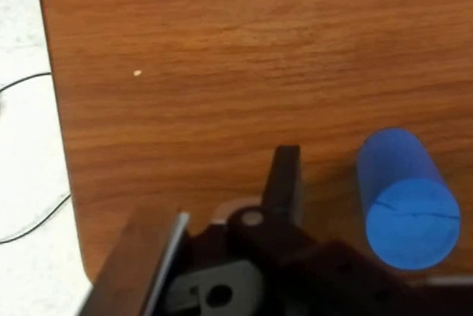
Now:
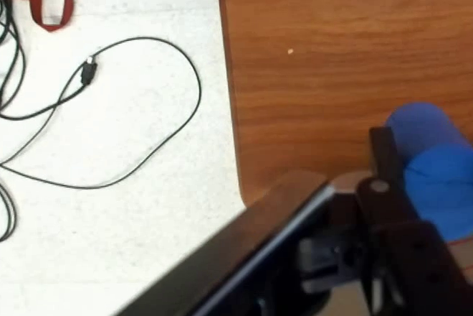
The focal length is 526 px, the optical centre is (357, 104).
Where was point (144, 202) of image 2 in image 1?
[55, 257]
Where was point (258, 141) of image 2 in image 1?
[99, 194]
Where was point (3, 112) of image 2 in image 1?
out of view
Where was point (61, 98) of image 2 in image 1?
out of view
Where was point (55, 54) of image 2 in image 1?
out of view
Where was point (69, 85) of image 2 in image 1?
out of view
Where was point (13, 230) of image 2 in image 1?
out of view
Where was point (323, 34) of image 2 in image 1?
[180, 49]
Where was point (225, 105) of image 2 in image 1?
hidden
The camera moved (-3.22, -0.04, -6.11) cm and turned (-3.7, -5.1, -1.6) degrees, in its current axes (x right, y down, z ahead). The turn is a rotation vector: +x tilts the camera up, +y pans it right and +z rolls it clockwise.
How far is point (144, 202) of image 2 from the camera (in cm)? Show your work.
Same point in image 1: (55, 257)
Lens distortion: small
Corrected for the turn = (55, 257) rotated by (3.7, 5.1, 1.6) degrees = (115, 208)
Disparity in x = 115 - 144 = -29 px
Pixels from centre = 115 - 357 = -242 px
Depth = (focal length × move right - pixels from centre × move ahead) / disparity = (526 × (-3.22) - (-242) × (-6.11)) / (-29) = (-1693.72 - 1478.62) / (-29) = -3172.34 / (-29) = 109.4 cm
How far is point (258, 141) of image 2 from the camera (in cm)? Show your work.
Same point in image 1: (99, 194)
Lens distortion: small
Corrected for the turn = (99, 194) rotated by (3.7, 5.1, 1.6) degrees = (155, 150)
Disparity in x = 155 - 258 = -103 px
Pixels from centre = 155 - 357 = -202 px
Depth = (focal length × move right - pixels from centre × move ahead) / disparity = (526 × (-3.22) - (-202) × (-6.11)) / (-103) = (-1693.72 - 1234.22) / (-103) = -2927.94 / (-103) = 28.4 cm
